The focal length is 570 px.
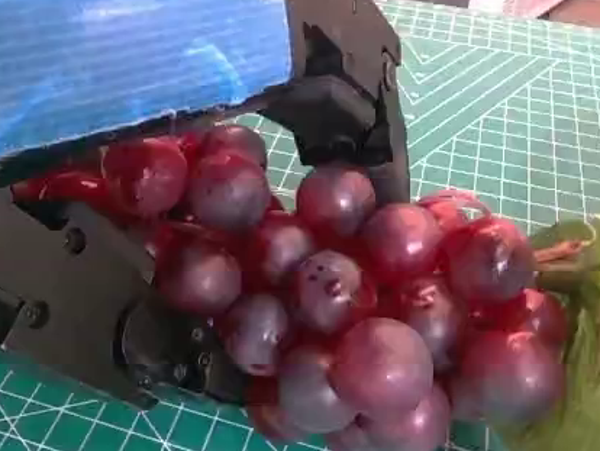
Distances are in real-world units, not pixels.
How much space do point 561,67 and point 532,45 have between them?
23 mm

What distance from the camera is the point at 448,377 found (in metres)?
0.132

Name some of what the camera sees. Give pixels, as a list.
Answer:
- grapes [352,313]

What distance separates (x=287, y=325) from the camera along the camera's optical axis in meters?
0.128

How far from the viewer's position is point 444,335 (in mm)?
128

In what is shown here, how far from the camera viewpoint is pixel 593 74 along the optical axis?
276 millimetres

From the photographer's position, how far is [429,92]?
0.259m

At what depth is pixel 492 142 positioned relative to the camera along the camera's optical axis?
0.232 metres

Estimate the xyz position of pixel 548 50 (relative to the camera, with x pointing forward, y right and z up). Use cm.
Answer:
(29.4, 12.8, 9.0)

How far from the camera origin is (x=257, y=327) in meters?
0.126

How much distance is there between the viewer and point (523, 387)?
121 millimetres

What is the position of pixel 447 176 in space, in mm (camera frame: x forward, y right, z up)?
(215, 55, 18)
